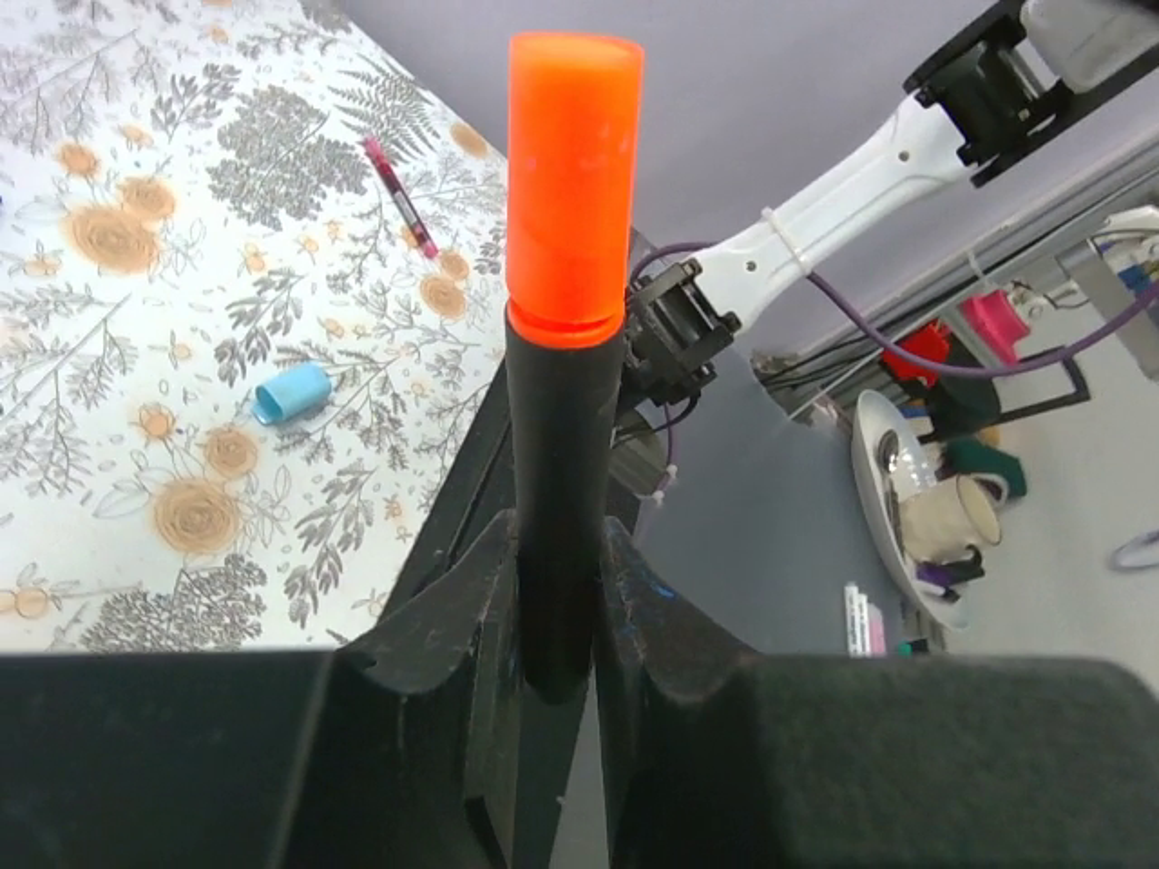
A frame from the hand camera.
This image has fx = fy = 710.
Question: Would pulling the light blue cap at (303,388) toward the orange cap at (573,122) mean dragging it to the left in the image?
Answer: no

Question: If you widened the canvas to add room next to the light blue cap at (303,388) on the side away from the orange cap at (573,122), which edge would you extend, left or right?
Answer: left

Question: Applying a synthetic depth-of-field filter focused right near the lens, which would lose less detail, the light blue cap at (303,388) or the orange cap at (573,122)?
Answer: the orange cap

